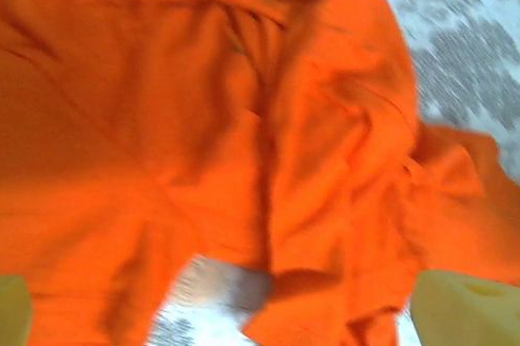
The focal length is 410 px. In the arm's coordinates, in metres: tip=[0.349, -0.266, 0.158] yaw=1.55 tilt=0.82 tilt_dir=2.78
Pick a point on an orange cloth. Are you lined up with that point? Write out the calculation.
Orange cloth: pixel (111, 98)
Going straight down, the gripper lands at: (133, 281)
Error right in the image ≈ -0.017 m
Error up in the image ≈ 0.100 m
Image right, in the arm's axes = (cos(yaw), sin(yaw)) = (cos(1.55), sin(1.55)) = (0.021, 1.000)
Image up, in the arm's axes = (-sin(yaw), cos(yaw)) = (-1.000, 0.021)
Move = error right × image right + error up × image up = -0.017 × (0.021, 1.000) + 0.100 × (-1.000, 0.021) = (-0.100, -0.015) m
New position = tip + move = (0.349, -0.266) + (-0.100, -0.015) = (0.249, -0.281) m
Distance to move = √((-0.100)² + (-0.015)²) = 0.101 m
Lined up (within 0.02 m)? 0.101 ≥ 0.02, so no
